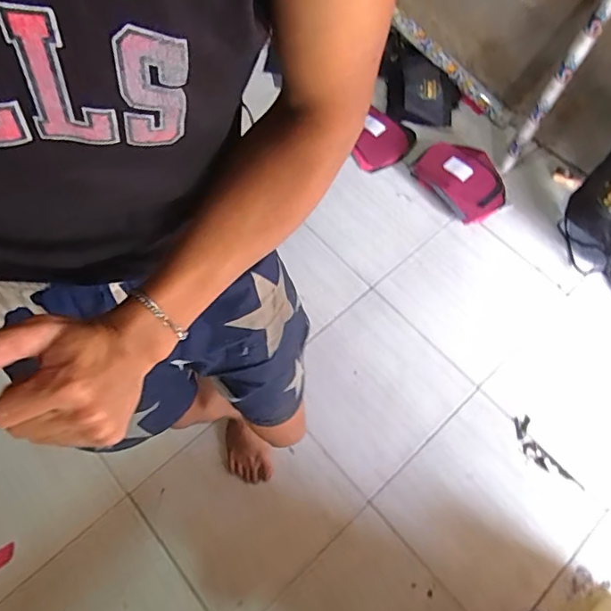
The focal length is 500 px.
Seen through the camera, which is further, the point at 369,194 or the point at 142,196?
the point at 369,194

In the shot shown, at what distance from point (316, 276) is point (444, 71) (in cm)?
83.9

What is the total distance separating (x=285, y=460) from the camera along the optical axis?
4.120 ft

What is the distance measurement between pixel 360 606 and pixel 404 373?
54.0 centimetres

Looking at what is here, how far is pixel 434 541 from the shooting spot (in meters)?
1.152

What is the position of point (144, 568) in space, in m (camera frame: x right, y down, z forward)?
(-0.354, 0.589, 1.202)

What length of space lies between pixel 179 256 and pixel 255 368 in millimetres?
280

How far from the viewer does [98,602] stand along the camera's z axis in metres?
1.188

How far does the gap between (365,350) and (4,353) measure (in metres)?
1.107

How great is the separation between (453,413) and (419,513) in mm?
252

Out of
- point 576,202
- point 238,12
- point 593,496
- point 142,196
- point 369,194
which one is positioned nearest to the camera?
point 238,12

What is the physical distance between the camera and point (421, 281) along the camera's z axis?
1.445 m

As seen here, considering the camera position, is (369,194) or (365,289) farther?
(369,194)

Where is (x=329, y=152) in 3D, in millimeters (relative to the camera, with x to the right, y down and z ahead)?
(19, -113, 359)

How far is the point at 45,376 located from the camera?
1.079 ft

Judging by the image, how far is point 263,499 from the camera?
1234 millimetres

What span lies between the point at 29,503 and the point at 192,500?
38.1cm

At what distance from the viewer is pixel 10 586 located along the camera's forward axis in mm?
1212

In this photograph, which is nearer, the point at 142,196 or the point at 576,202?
the point at 142,196

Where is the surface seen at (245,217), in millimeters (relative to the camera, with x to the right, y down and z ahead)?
(-42, -66, 370)

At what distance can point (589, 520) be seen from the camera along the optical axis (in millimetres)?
1110

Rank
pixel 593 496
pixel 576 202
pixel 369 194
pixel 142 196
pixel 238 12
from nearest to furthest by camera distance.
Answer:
pixel 238 12, pixel 142 196, pixel 593 496, pixel 576 202, pixel 369 194

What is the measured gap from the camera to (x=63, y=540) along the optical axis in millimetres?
1248
